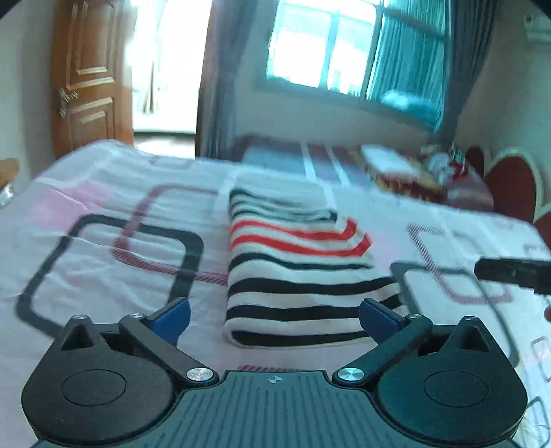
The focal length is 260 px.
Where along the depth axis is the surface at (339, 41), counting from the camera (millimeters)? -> around 1568 mm
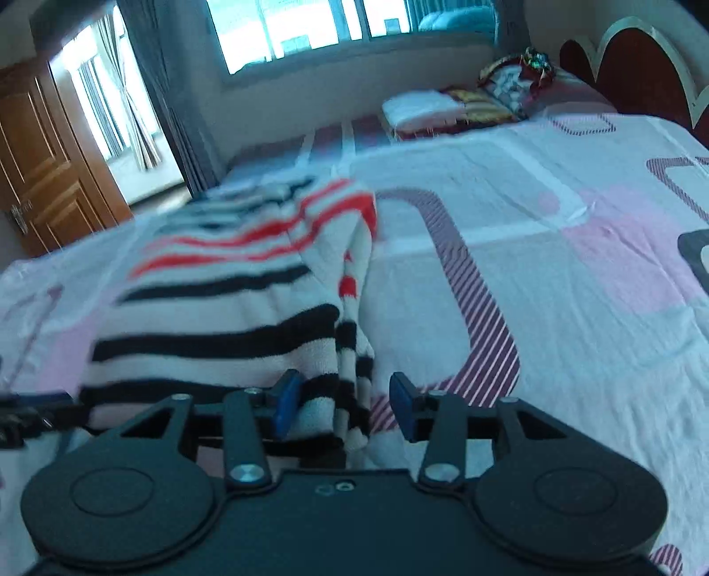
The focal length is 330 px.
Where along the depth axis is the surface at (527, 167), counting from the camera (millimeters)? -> around 322 mm
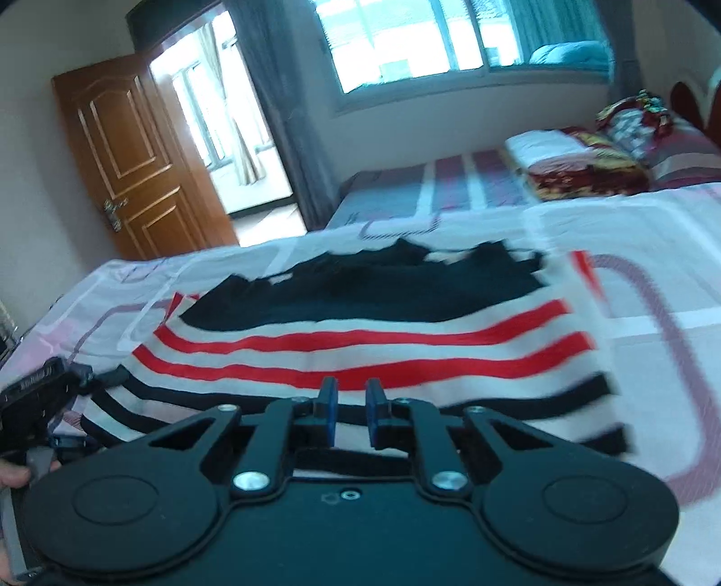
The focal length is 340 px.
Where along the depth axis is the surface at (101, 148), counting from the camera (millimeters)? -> around 1373 mm
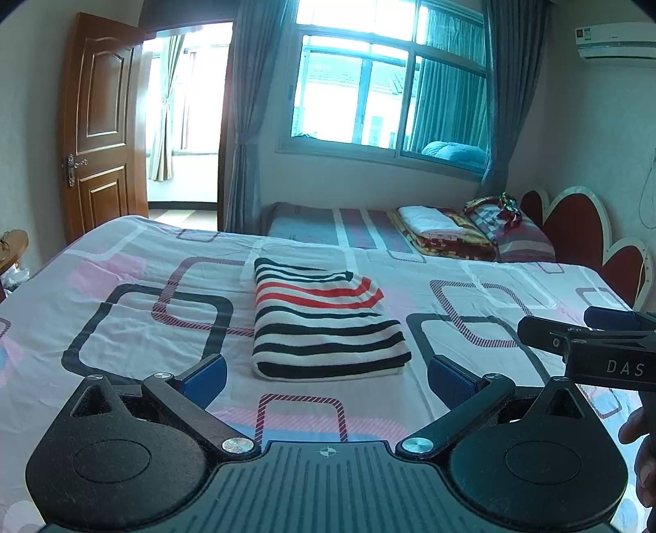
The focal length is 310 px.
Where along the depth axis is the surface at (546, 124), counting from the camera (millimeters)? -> around 1787 mm
